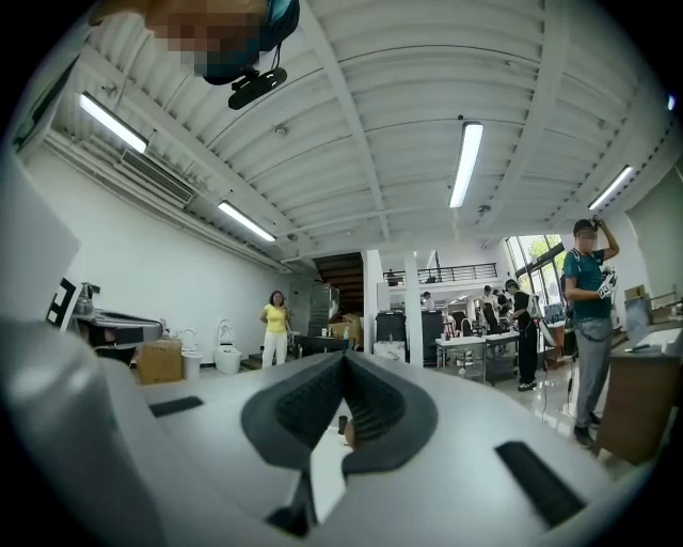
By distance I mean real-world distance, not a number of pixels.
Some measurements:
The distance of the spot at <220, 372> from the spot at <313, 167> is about 12.6 ft.
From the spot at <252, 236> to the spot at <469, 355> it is 16.7 ft.
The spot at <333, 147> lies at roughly 5.1 ft from the camera.
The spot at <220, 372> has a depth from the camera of 7.6 ft.
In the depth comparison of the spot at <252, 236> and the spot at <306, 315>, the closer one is the spot at <252, 236>.
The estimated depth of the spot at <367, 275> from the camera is 11.4 ft.
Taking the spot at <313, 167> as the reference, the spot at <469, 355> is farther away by 1.6 ft.
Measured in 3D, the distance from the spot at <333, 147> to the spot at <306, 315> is 14.7 ft.
